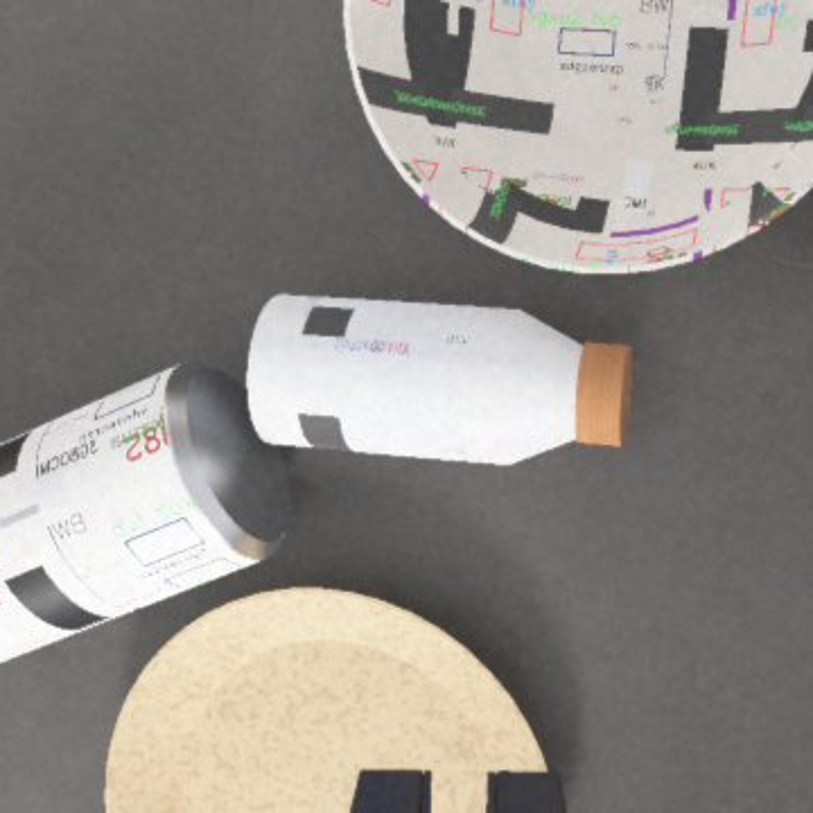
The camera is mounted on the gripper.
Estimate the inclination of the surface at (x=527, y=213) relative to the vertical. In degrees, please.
38
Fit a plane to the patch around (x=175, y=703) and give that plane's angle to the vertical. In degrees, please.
54
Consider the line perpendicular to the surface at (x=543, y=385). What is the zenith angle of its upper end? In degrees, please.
27
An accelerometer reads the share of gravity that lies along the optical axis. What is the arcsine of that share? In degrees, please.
73
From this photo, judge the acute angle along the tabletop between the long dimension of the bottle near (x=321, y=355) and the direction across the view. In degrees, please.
3
